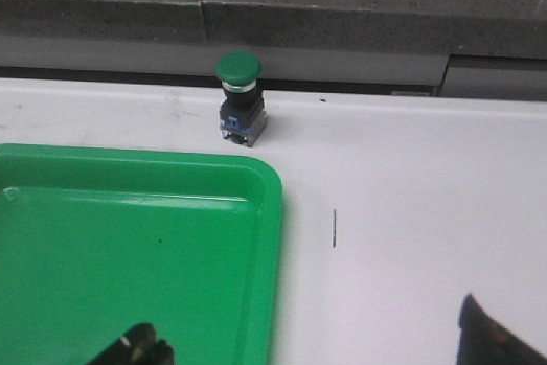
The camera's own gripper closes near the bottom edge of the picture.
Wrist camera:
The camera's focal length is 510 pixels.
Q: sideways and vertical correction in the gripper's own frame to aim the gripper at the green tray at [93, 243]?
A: left: 165 millimeters; down: 89 millimeters
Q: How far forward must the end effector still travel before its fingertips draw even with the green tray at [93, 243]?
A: about 267 millimeters
